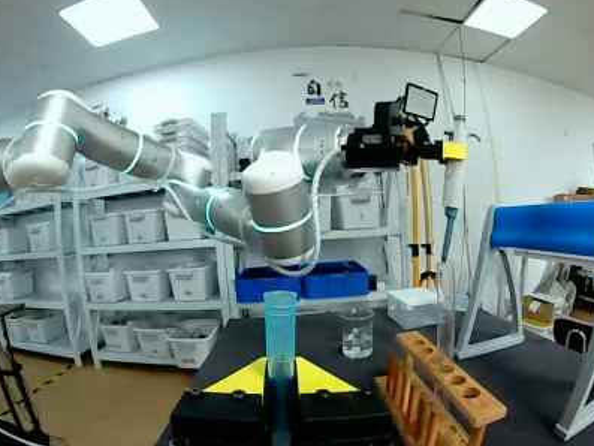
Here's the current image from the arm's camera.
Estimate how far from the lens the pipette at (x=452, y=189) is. approximately 0.436 metres
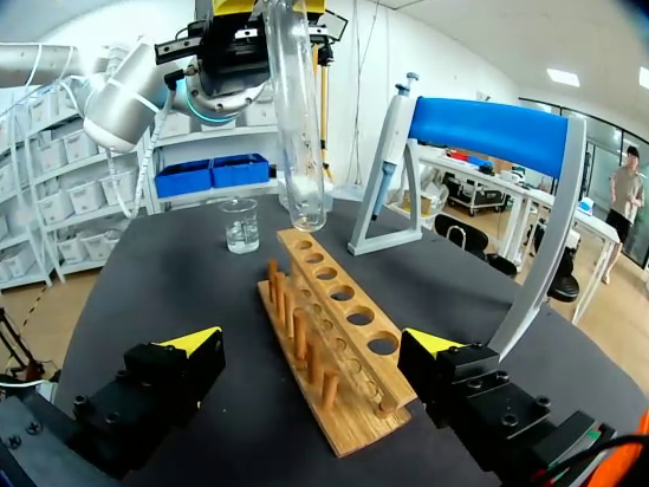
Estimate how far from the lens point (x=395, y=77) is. approximately 2.413 metres
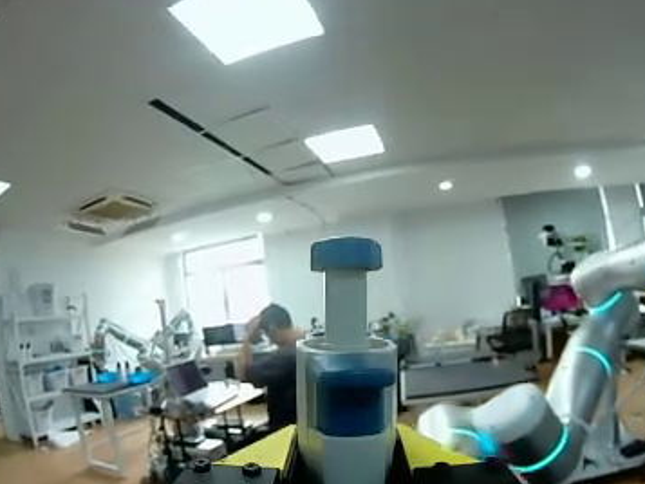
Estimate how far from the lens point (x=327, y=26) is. approximately 1.836 metres
